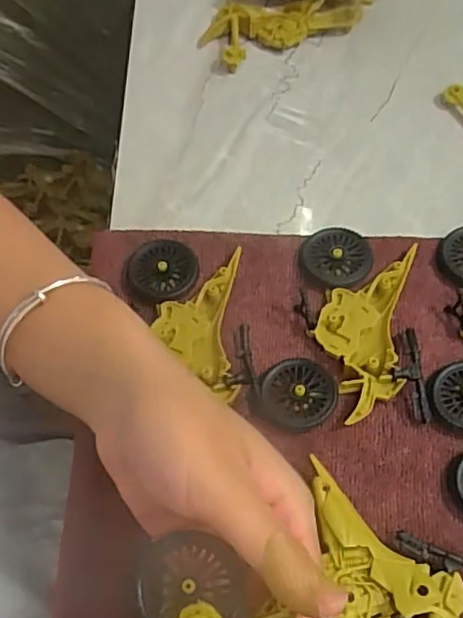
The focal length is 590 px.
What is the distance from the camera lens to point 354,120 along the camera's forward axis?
393 mm

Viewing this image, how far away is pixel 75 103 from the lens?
779 millimetres

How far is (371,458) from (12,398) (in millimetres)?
391

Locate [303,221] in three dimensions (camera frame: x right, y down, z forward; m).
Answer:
(0.041, -0.046, 0.356)

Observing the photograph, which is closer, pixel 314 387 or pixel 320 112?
pixel 314 387

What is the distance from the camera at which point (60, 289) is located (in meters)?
0.25

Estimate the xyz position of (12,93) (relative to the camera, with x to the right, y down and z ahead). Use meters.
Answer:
(-0.261, -0.245, 0.774)

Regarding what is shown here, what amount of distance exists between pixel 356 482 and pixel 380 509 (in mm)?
16

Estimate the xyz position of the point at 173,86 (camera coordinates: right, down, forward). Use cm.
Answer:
(-3.6, -13.3, 40.6)

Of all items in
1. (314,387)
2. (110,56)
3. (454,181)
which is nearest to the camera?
(314,387)

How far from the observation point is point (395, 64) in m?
0.42

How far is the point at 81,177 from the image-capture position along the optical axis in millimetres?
864

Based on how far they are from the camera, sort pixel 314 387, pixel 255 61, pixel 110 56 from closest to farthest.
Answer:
pixel 314 387, pixel 255 61, pixel 110 56

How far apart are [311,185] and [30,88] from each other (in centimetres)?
51.9

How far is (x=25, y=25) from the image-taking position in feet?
2.35

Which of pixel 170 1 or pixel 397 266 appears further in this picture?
pixel 170 1

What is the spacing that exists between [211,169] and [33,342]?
173mm

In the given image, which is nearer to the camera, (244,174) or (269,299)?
(269,299)

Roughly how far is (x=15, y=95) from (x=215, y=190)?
51.3 cm

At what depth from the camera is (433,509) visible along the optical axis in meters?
0.26

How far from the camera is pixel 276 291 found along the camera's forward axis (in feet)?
1.07

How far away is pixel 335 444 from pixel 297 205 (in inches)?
5.81

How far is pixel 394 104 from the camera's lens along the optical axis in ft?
1.32
